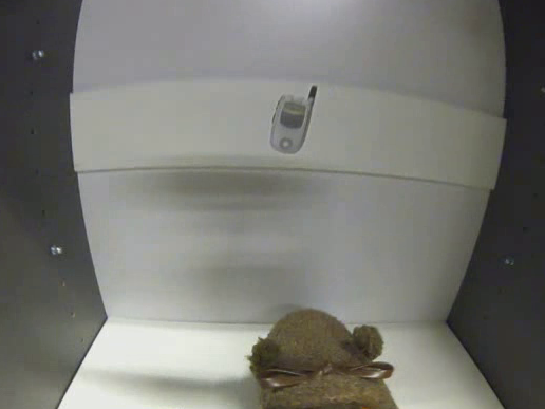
Prompt: What's the distance from my viewpoint to the flip phone near (290, 121), in mm? A rough figure will do.
Response: About 255 millimetres.

Prompt: What's the z-distance of the white horizontal rail near (176, 129) from the camera, in mm? A rough figure will do.
Response: About 253 millimetres.

Prompt: Pixel (431, 156) vs pixel (512, 275): is the first one farther from the camera?
Response: Yes.

Prompt: am i right that pixel (240, 44) is further from camera than pixel (198, 304)
Response: No.

Prompt: depth from camera for pixel (36, 277)
Give it in mm. A rough figure will do.
Response: About 196 millimetres.

Prompt: How far is pixel (254, 80) from me, looking through this camera, in mm? A rough figure will do.
Response: About 245 millimetres.

Prompt: Tell me the distance between the camera and pixel (515, 108). Give it in mm. A rough figure will do.
Response: About 218 millimetres.

